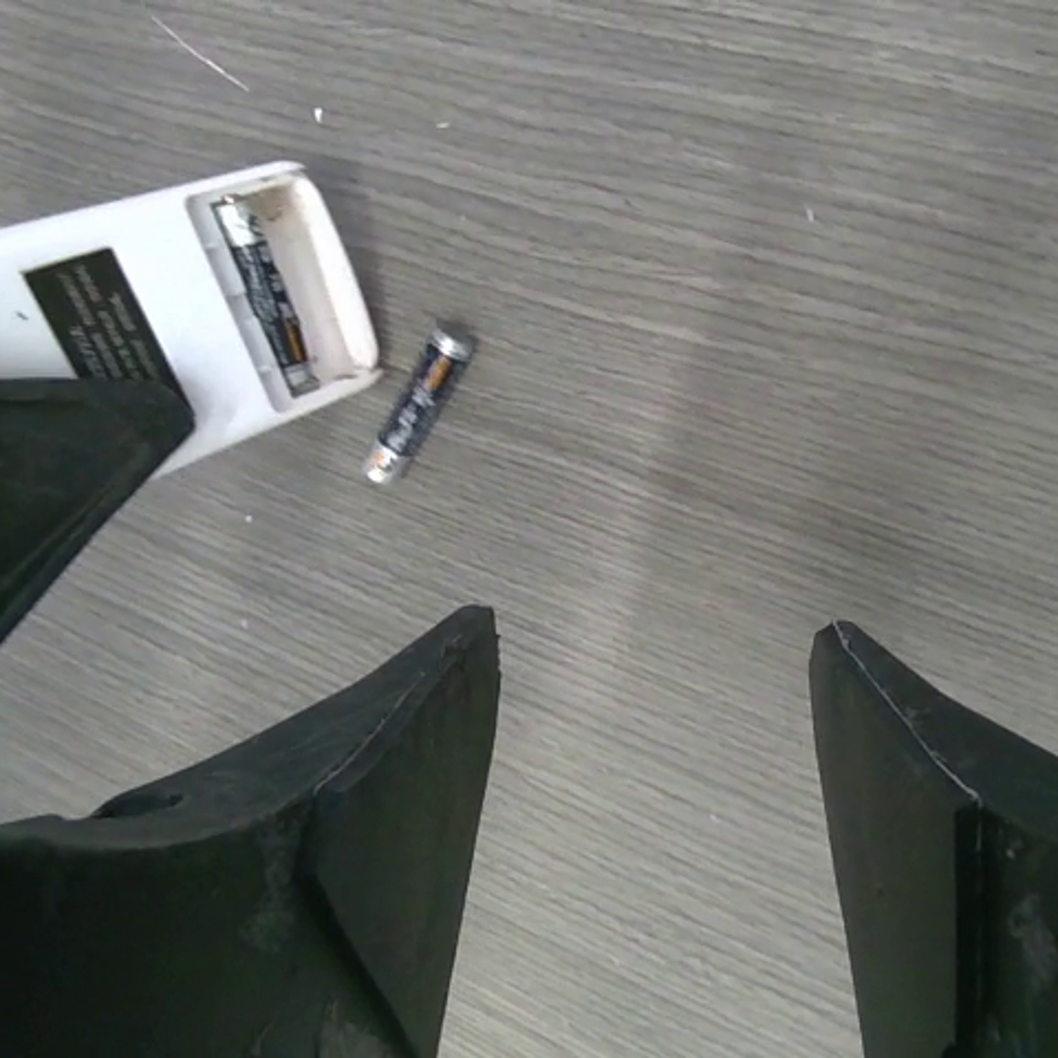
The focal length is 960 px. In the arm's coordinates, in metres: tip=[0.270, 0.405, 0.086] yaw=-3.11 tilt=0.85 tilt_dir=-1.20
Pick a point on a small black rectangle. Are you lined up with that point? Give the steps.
Small black rectangle: at (84, 296)
Going straight down, the gripper lands at: (769, 580)
Error right in the image ≈ -0.119 m
Error up in the image ≈ 0.059 m
Image right, in the arm's axes = (cos(yaw), sin(yaw)) = (cos(-3.11), sin(-3.11)) = (-1.000, -0.032)
Image up, in the arm's axes = (-sin(yaw), cos(yaw)) = (0.032, -1.000)
Move = error right · image right + error up · image up = -0.119 · (-1.000, -0.032) + 0.059 · (0.032, -1.000) = (0.121, -0.055) m
Goal = tip + move = (0.270, 0.405) + (0.121, -0.055) = (0.391, 0.350) m
Length of the move = √(0.121² + (-0.055)²) = 0.133 m
Lined up (within 0.02 m)? 0.133 ≥ 0.02, so no
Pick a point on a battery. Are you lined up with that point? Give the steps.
Battery: at (448, 347)
Going straight down, the gripper lands at: (769, 580)
Error right in the image ≈ -0.078 m
Error up in the image ≈ 0.054 m
Image right, in the arm's axes = (cos(yaw), sin(yaw)) = (cos(-3.11), sin(-3.11)) = (-1.000, -0.032)
Image up, in the arm's axes = (-sin(yaw), cos(yaw)) = (0.032, -1.000)
Move = error right · image right + error up · image up = -0.078 · (-1.000, -0.032) + 0.054 · (0.032, -1.000) = (0.080, -0.052) m
Goal = tip + move = (0.270, 0.405) + (0.080, -0.052) = (0.350, 0.353) m
Length of the move = √(0.080² + (-0.052)²) = 0.095 m
Lined up (within 0.02 m)? 0.095 ≥ 0.02, so no
